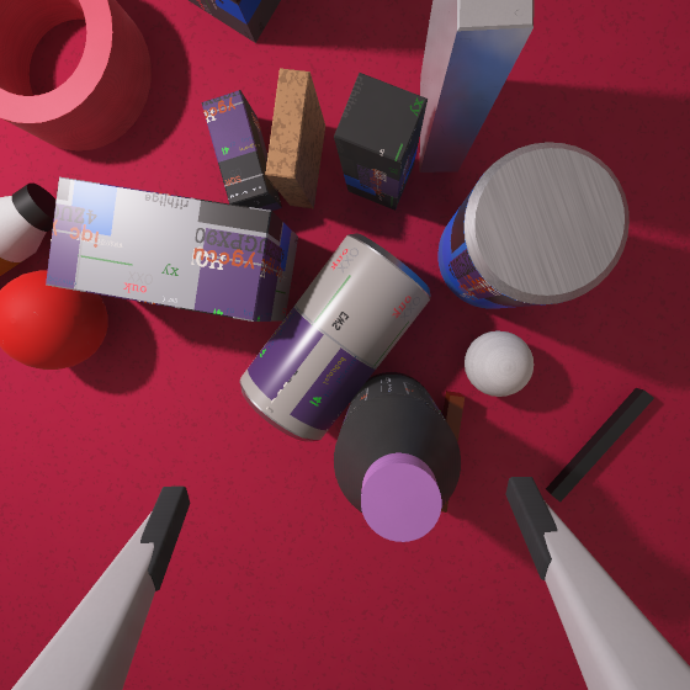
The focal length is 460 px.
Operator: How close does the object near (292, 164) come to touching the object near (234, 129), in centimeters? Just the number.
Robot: 0.6
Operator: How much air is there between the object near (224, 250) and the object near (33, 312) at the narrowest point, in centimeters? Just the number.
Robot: 0.5
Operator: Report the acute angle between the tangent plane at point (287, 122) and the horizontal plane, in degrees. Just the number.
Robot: 0
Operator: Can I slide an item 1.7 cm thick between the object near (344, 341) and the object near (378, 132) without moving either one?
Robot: yes
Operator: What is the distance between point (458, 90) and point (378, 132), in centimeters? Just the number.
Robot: 4.0
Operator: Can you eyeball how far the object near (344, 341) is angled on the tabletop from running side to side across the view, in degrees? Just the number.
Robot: 53
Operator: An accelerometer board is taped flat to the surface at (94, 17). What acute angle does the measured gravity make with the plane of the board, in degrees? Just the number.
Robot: 90
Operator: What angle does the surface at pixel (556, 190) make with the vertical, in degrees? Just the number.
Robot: 90
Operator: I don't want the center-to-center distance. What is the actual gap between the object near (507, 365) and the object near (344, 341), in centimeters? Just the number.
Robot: 4.1
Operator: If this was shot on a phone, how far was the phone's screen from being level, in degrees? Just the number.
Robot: 6
